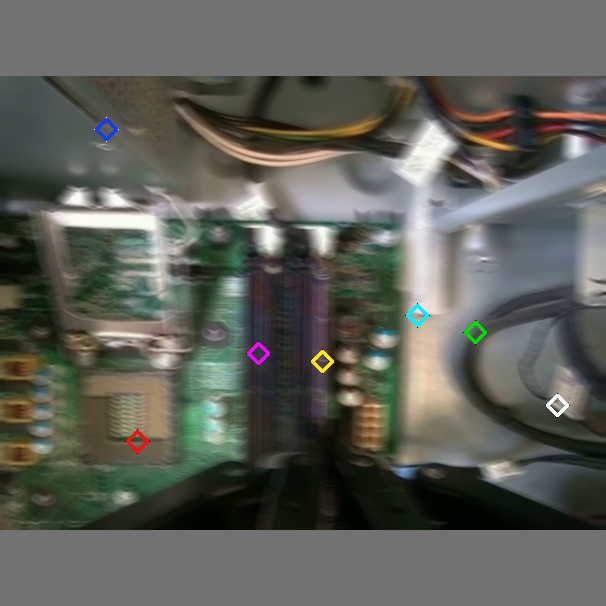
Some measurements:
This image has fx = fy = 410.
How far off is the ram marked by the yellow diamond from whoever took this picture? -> I'd say 0.164 metres.
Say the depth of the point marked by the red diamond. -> Its depth is about 0.176 metres.
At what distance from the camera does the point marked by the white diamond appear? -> About 0.186 metres from the camera.
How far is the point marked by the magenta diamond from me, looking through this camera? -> Its depth is about 0.165 metres.
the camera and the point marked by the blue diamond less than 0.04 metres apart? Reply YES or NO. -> NO
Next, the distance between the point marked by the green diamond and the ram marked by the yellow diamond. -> I get 0.077 metres.
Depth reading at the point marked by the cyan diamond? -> That's 0.192 metres.
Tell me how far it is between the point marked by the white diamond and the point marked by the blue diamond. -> Best guess: 0.206 metres.
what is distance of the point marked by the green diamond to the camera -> 0.190 metres, roughly.
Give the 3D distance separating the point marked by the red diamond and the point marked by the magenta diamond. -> Approximately 0.069 metres.
